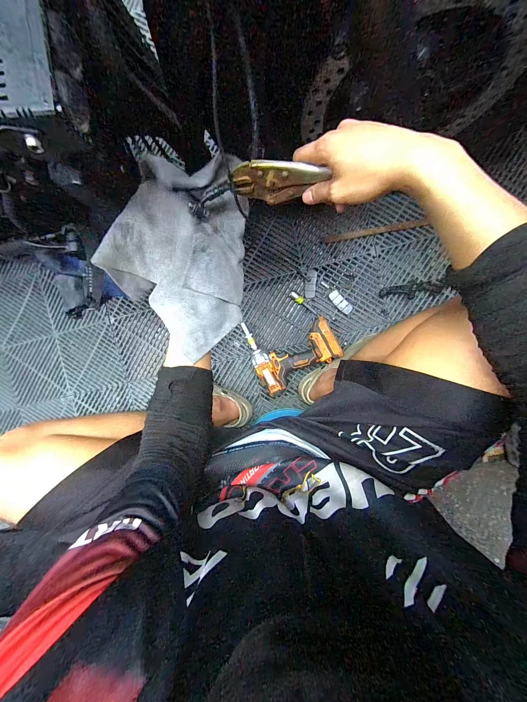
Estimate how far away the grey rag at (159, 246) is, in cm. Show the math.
Opposite edges: (178, 167), (178, 354)
True span ≈ 28.6 cm
Span in the image = 354 - 167 = 187 px
Focal length ≈ 250 px
Depth = focal length · true span / span in the image = 250 · 28.6 / 187 = 38.2 cm
